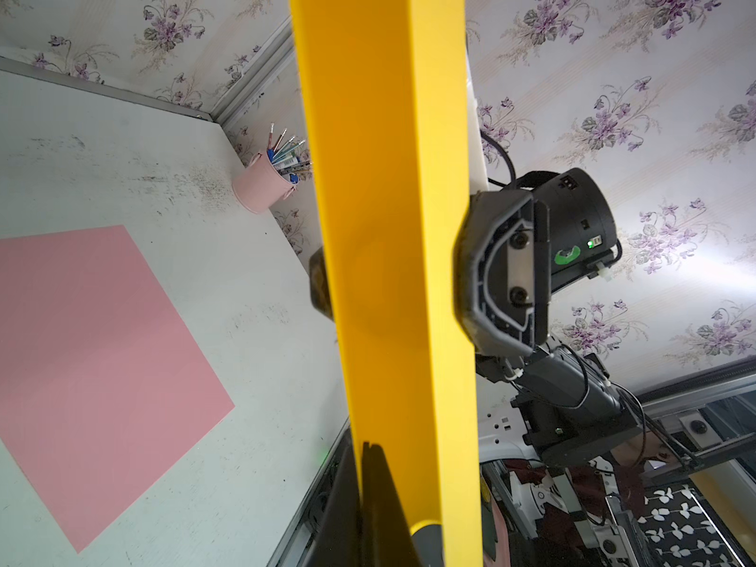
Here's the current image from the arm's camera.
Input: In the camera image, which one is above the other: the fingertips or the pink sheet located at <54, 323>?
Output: the pink sheet located at <54, 323>
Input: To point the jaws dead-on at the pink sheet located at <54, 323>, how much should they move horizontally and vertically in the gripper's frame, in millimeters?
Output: left 340 mm; down 109 mm
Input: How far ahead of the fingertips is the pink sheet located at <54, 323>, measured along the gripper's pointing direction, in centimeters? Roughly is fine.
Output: 23 cm
